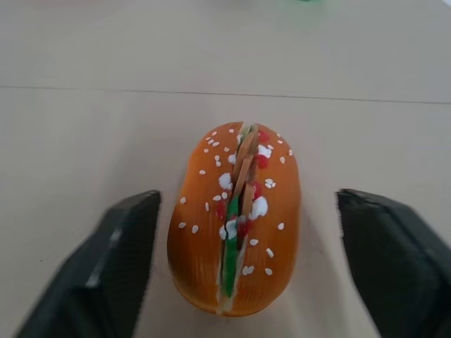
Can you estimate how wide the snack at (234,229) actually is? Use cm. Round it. ~4 cm
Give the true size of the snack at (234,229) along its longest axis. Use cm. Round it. ~7 cm
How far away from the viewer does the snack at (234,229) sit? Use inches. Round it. ~3 in
